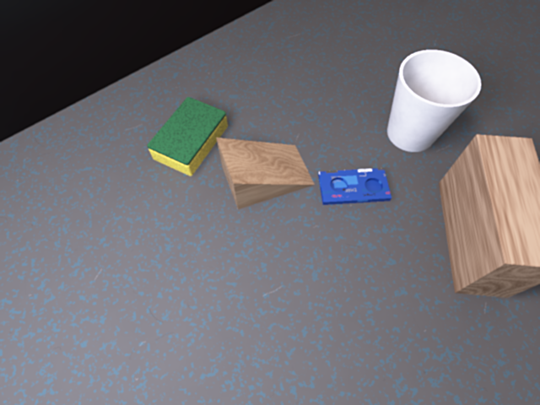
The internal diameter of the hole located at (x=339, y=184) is 2.3 centimeters.
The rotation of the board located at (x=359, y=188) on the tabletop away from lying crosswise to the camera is 4 degrees.
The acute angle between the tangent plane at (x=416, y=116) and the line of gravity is 8 degrees.
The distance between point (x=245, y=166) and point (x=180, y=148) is 9.6 centimeters.
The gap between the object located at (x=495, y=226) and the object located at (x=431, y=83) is 3.9 centimeters.
